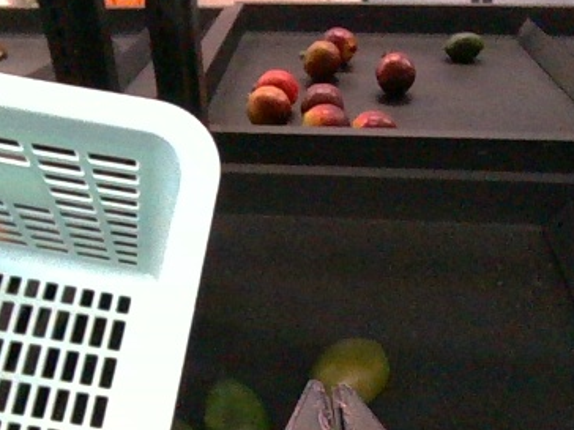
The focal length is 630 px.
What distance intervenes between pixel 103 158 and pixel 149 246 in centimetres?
10.2

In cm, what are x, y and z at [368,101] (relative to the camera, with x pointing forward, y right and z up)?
(114.3, 14.5, 20.1)

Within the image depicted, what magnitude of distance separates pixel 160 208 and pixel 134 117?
0.072 meters

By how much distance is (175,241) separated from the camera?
0.284 m

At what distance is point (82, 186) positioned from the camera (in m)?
0.359

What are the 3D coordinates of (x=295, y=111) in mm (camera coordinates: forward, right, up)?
(1163, 16, 188)

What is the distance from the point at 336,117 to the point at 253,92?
18.0cm

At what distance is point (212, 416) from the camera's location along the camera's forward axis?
539mm

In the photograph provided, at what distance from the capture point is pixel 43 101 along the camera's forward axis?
302 mm

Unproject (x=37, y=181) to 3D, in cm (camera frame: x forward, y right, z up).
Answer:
(36.1, -14.4, 1.9)

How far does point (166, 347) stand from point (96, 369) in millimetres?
204

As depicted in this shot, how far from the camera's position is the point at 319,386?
9.4 cm

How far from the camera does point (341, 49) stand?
4.344 ft

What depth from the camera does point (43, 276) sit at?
46.7 centimetres

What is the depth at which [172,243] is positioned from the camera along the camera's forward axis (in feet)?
0.932

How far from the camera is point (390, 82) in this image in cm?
116.7
